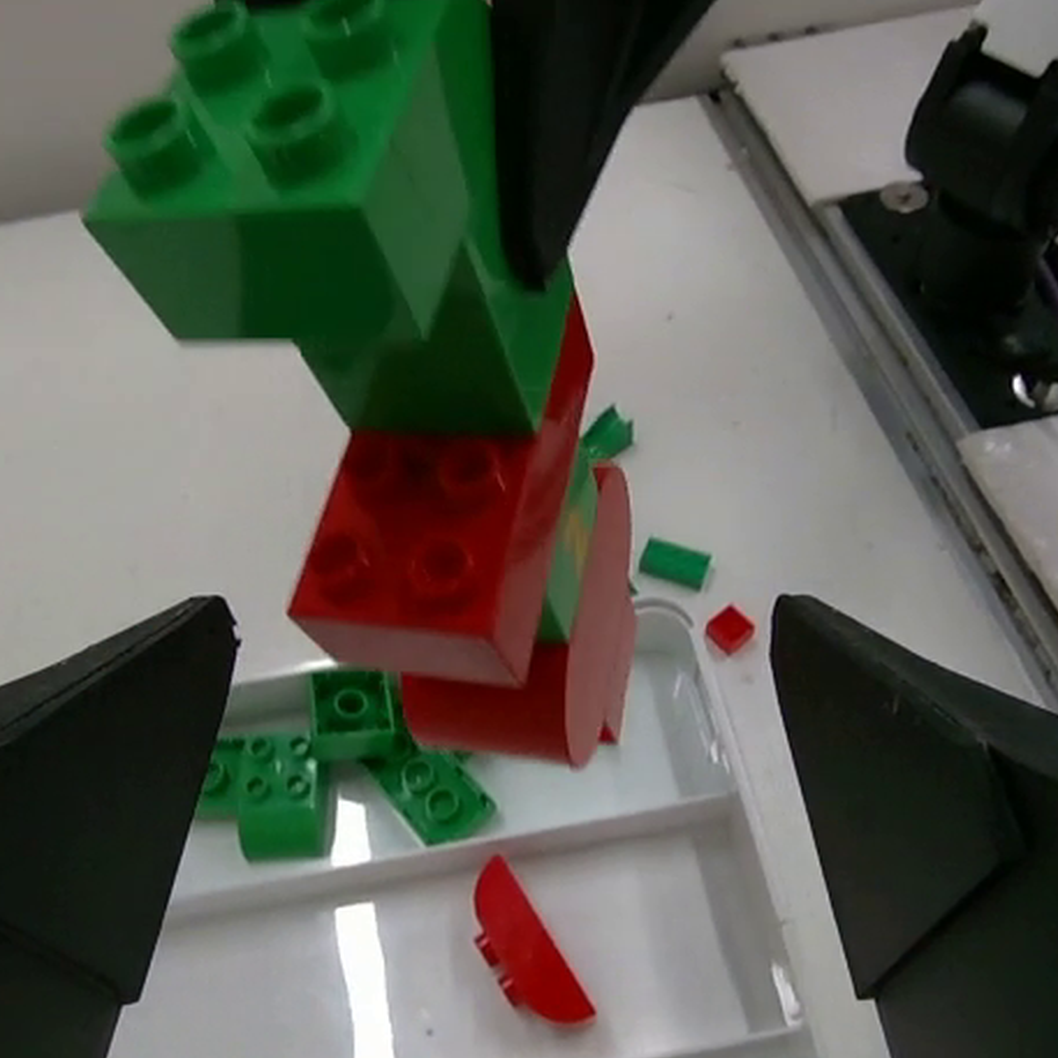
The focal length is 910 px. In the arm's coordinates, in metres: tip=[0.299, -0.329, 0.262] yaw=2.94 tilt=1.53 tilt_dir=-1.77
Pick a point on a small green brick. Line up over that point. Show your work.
Small green brick: at (434, 792)
Where the gripper would land: (494, 616)
Gap right in the picture ~ -0.056 m
Gap up in the picture ~ 0.055 m (as if seen from straight overhead; perspective puts the point's pixel below the landing spot)
Picture right, in the arm's axes = (cos(yaw), sin(yaw)) = (cos(2.94), sin(2.94)) = (-0.980, 0.200)
Picture up, in the arm's axes = (-sin(yaw), cos(yaw)) = (-0.200, -0.980)
Move = gap right * picture right + gap up * picture up = -0.056 * (-0.980, 0.200) + 0.055 * (-0.200, -0.980) = (0.044, -0.065) m
Target = tip + move = (0.299, -0.329) + (0.044, -0.065) = (0.343, -0.394) m
Length of the move = sqrt(0.044**2 + (-0.065)**2) = 0.078 m
Lined up before moving (within 0.02 m)? 0.078 >= 0.02, so no
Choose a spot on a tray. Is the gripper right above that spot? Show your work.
Tray: at (341, 954)
Where the gripper would land: (494, 616)
Gap right in the picture ~ -0.090 m
Gap up in the picture ~ -0.003 m
Picture right, in the arm's axes = (cos(yaw), sin(yaw)) = (cos(2.94), sin(2.94)) = (-0.980, 0.200)
Picture up, in the arm's axes = (-sin(yaw), cos(yaw)) = (-0.200, -0.980)
Move = gap right * picture right + gap up * picture up = -0.090 * (-0.980, 0.200) + (-0.003) * (-0.200, -0.980) = (0.089, -0.015) m
Target = tip + move = (0.299, -0.329) + (0.089, -0.015) = (0.388, -0.344) m
Length of the move = sqrt(0.089**2 + (-0.015)**2) = 0.090 m
Lined up (within 0.02 m)? 0.090 >= 0.02, so no
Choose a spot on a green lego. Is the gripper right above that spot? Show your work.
Green lego: at (283, 804)
Where the gripper would land: (494, 616)
Gap right in the picture ~ -0.114 m
Gap up in the picture ~ 0.048 m (as if seen from straight overhead; perspective puts the point's pixel below the landing spot)
Picture right, in the arm's axes = (cos(yaw), sin(yaw)) = (cos(2.94), sin(2.94)) = (-0.980, 0.200)
Picture up, in the arm's axes = (-sin(yaw), cos(yaw)) = (-0.200, -0.980)
Move = gap right * picture right + gap up * picture up = -0.114 * (-0.980, 0.200) + 0.048 * (-0.200, -0.980) = (0.102, -0.070) m
Target = tip + move = (0.299, -0.329) + (0.102, -0.070) = (0.401, -0.399) m
Length of the move = sqrt(0.102**2 + (-0.070)**2) = 0.124 m
Lined up (within 0.02 m)? 0.124 >= 0.02, so no
